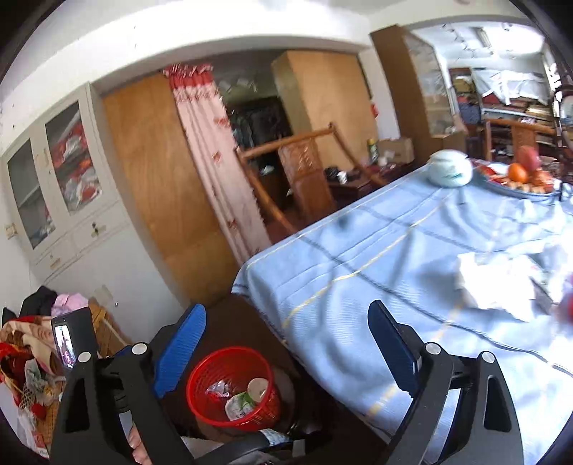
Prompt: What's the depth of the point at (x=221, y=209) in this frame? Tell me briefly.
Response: It's 1.61 metres away.

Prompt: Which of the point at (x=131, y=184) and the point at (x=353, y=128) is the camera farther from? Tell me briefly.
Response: Probably the point at (x=353, y=128).

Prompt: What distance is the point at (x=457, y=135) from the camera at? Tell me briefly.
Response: It's 1.85 metres away.

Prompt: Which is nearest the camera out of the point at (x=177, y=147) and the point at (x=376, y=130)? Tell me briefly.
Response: The point at (x=177, y=147) sits closer.

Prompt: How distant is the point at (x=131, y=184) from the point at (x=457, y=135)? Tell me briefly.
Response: Around 3.39 metres, point to point.

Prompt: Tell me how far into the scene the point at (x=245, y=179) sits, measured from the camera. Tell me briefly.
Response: The depth is 1.65 metres.

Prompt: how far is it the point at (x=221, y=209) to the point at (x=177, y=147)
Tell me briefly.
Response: Straight line: 0.60 metres.

